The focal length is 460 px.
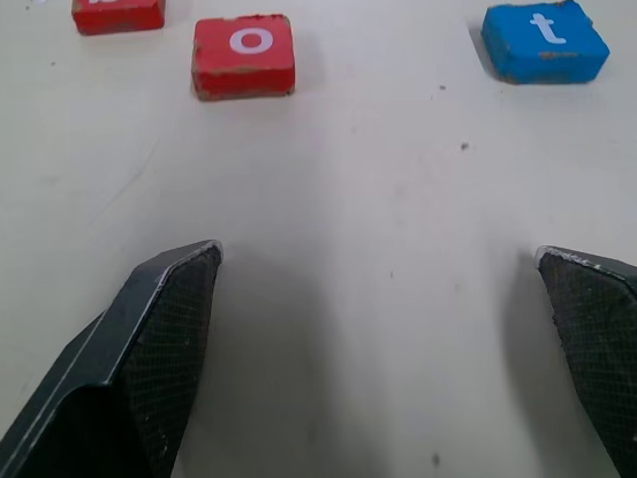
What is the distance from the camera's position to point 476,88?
0.465 feet

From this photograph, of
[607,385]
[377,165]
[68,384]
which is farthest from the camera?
[377,165]

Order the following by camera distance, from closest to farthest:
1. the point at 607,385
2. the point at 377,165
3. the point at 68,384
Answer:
1. the point at 68,384
2. the point at 607,385
3. the point at 377,165

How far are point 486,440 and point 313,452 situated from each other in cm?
3.4

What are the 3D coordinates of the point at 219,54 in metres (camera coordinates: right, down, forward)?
(-0.029, -0.054, 0.130)

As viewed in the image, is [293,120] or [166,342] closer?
[166,342]

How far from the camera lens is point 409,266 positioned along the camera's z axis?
0.358 ft

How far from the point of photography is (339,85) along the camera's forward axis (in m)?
0.140

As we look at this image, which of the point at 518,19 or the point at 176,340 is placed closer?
the point at 176,340

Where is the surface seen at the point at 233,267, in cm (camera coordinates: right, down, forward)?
(-2.0, 0.7, 10.8)

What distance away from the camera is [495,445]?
3.50 inches

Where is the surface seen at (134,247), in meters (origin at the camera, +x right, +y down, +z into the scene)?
(-0.045, 0.002, 0.110)

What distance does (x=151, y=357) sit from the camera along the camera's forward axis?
0.217ft

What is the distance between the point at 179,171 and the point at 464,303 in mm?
81

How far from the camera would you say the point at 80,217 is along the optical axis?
0.114 meters

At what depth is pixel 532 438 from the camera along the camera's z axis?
0.294ft

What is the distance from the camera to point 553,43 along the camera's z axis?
0.450 feet

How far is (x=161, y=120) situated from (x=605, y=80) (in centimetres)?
13.9

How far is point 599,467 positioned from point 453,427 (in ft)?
0.089

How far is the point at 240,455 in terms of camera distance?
85 mm

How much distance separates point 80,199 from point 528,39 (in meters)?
0.138

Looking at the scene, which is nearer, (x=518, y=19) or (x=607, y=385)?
(x=607, y=385)

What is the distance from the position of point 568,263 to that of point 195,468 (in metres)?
0.080
